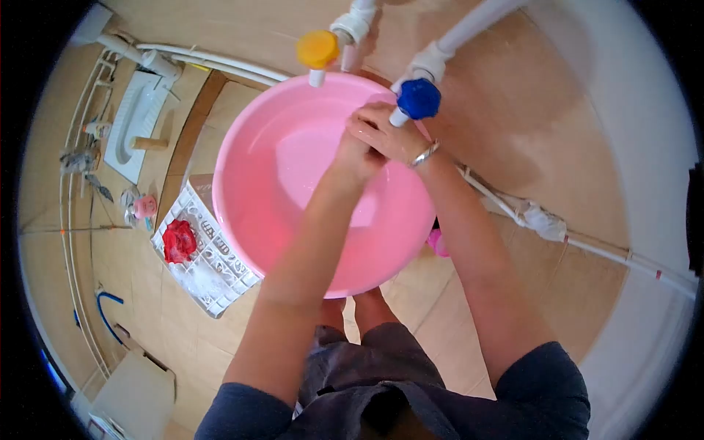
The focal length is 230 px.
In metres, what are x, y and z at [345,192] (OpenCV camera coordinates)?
(-0.020, -0.034, 0.269)

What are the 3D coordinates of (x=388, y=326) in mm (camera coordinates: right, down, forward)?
(70, 284, 558)

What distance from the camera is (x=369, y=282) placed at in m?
0.429

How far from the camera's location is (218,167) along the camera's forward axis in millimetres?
324

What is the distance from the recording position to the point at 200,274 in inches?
19.31

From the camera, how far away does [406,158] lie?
10.57 inches

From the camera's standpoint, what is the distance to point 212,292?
19.87 inches

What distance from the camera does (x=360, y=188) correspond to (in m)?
0.283

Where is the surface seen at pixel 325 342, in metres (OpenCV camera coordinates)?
(-0.087, 0.289, 0.473)

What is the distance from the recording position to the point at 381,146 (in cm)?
26.3

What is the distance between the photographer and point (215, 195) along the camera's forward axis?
0.324m

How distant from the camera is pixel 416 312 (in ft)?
4.027
